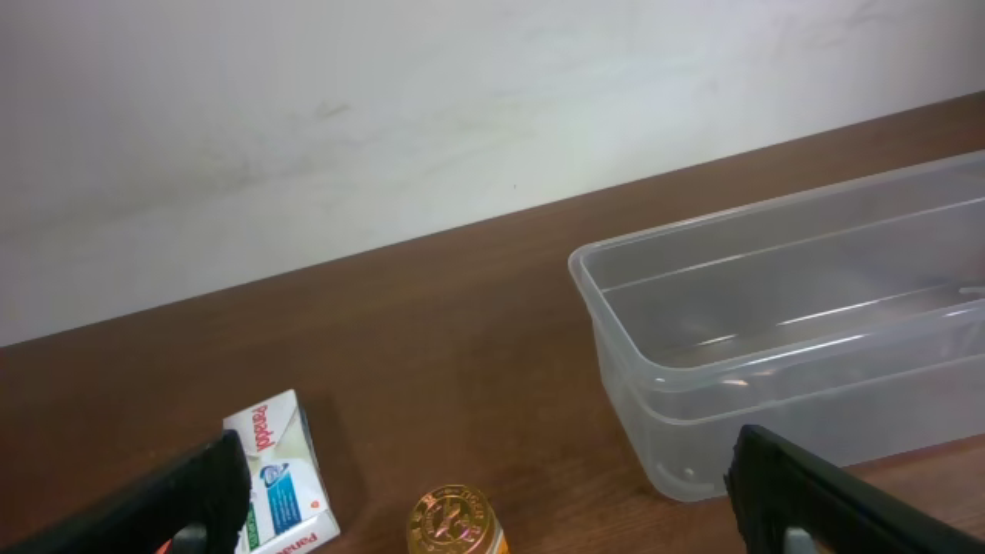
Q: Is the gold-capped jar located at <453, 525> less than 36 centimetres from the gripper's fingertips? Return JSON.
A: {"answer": true}
